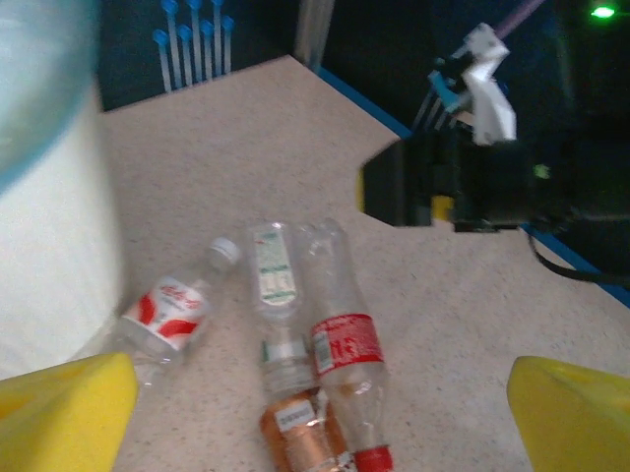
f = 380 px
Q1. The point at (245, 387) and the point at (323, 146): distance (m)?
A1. About 0.365 meters, straight-line.

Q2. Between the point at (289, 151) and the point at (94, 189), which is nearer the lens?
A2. The point at (94, 189) sits closer.

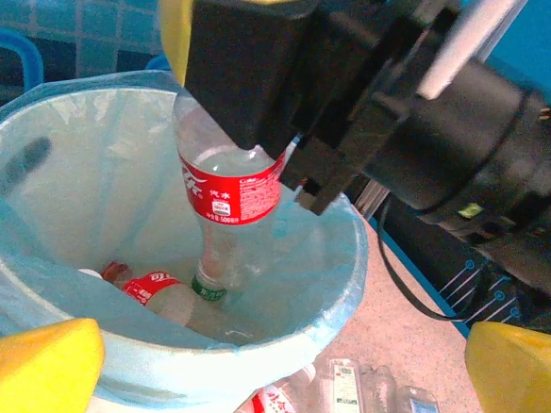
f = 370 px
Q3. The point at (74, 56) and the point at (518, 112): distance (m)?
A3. About 0.405 meters, straight-line.

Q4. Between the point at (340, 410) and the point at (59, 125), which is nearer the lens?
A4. The point at (59, 125) sits closer.

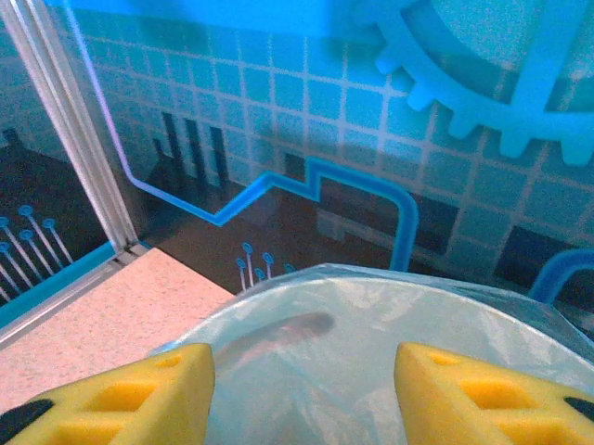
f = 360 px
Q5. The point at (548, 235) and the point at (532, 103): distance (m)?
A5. About 0.097 meters, straight-line.

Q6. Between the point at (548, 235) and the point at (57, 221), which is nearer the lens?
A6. The point at (548, 235) sits closer.

